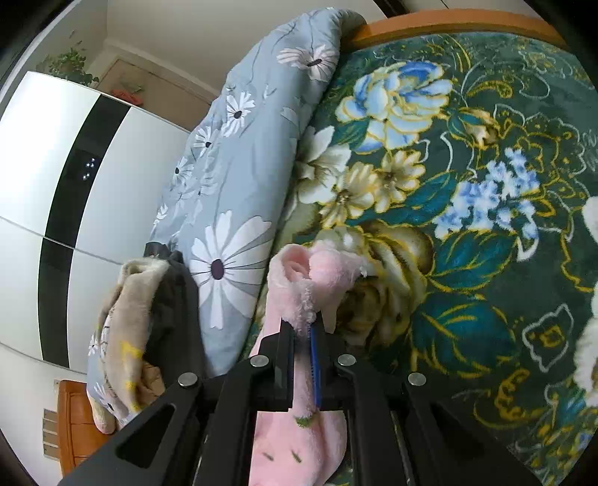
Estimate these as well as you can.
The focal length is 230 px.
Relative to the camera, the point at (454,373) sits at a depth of 14 cm.
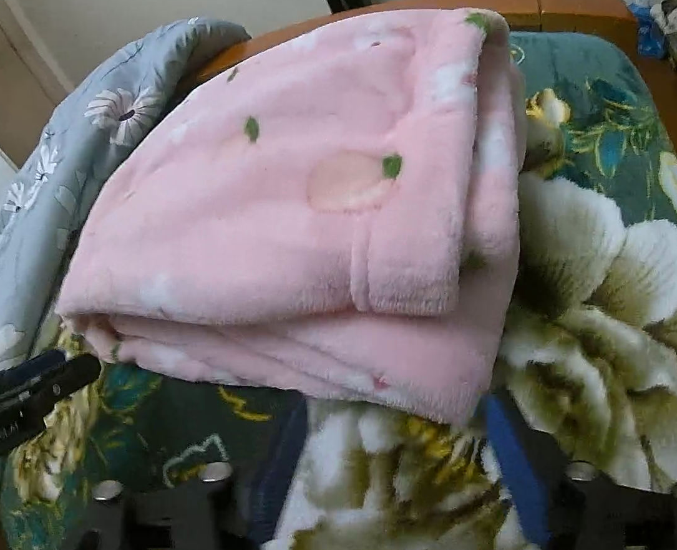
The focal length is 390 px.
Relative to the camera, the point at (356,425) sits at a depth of 17 cm.
